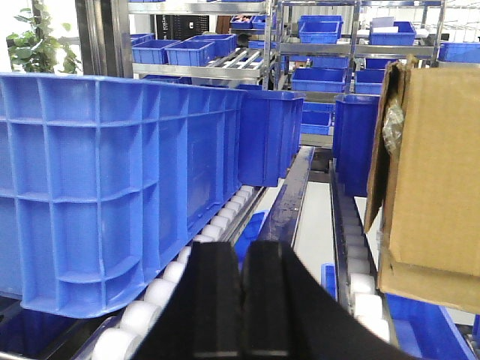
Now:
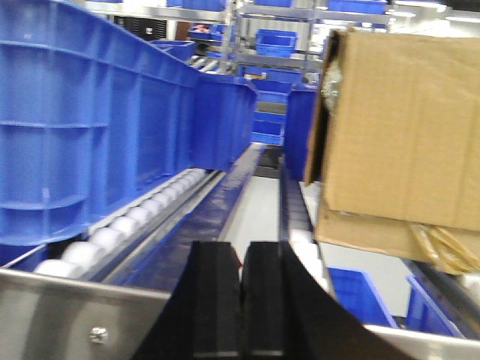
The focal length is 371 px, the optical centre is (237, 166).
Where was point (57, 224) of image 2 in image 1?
[113, 290]
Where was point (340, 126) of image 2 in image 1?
[404, 171]
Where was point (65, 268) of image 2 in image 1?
[123, 340]
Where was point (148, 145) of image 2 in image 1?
[197, 181]
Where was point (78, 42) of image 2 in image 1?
[124, 109]
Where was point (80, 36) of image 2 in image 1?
[126, 102]
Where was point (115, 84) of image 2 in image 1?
[163, 134]
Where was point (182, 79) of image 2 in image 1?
[227, 104]
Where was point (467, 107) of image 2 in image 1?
out of view
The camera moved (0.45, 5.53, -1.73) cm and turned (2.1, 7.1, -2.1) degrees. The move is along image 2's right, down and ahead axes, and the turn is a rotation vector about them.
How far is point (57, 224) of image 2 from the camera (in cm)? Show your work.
In image 1: (113, 290)
Lens distortion: small
Without the rotation = (113, 290) rotated by (-2.1, -7.1, 2.1) degrees = (52, 307)
Disparity in y = 307 − 224 = 83 px
Pixels from centre = 307 − 166 = 141 px
Depth = (focal length × move down − pixels from centre × move ahead) ÷ disparity = (371 × 5.53 − 141 × (-1.73)) ÷ 83 = (2051.63 − (-243.93)) ÷ 83 = 2295.56 ÷ 83 = 27.7 cm
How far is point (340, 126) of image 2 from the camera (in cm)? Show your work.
In image 1: (404, 171)
Lens distortion: small
Without the rotation = (404, 171) rotated by (-2.1, -7.1, 2.1) degrees = (351, 189)
Disparity in y = 189 − 126 = 63 px
Pixels from centre = 189 − 166 = 23 px
Depth = (focal length × move down − pixels from centre × move ahead) ÷ disparity = (371 × 5.53 − 23 × (-1.73)) ÷ 63 = (2051.63 − (-39.79)) ÷ 63 = 2091.42 ÷ 63 = 33.2 cm
